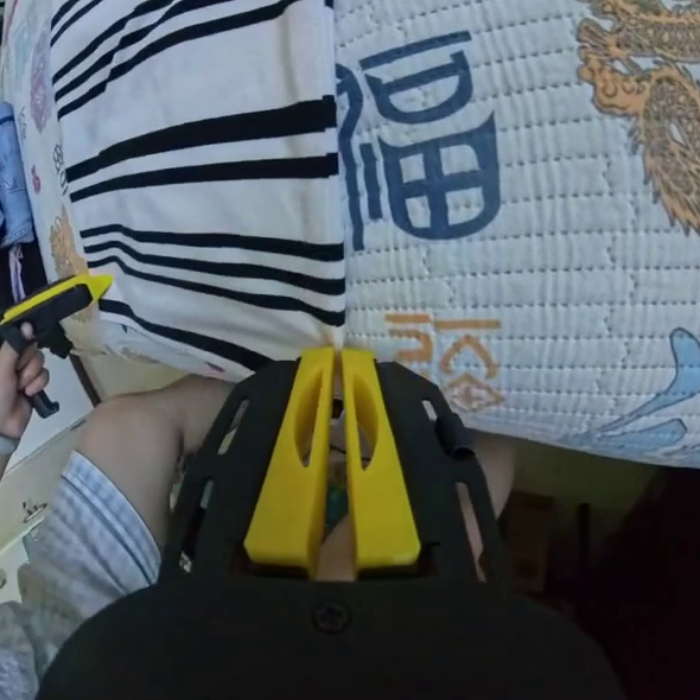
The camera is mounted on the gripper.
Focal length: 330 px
(1) Which has the lower depth value, point (67, 266) or point (173, 81)?
Solution: Point (173, 81), it seems.
(2) Which is the far one, point (599, 209) or point (247, 324)?
Solution: Point (247, 324).
(3) Tell me how far into the scene point (293, 469) sits, measured from the camera.
Solution: The depth is 7.4 cm.
(4) Give me the range from the camera to point (491, 87).
Solution: 8.3 cm, roughly.
(5) distance camera point (430, 294)
Solution: Maybe 12.5 cm.
(6) If you stretched a string from point (599, 209) straight to point (247, 324), how long would it be?
Solution: Looks like 17.1 cm.
